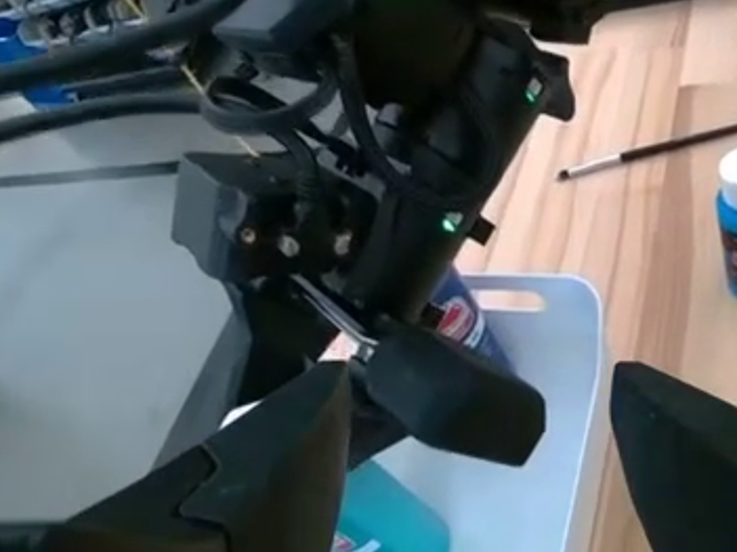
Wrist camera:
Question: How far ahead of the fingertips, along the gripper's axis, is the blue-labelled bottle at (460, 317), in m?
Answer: 0.233 m.

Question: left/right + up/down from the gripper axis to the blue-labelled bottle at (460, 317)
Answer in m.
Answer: Right by 0.009 m; down by 0.086 m.

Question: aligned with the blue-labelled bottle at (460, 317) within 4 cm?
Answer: No.

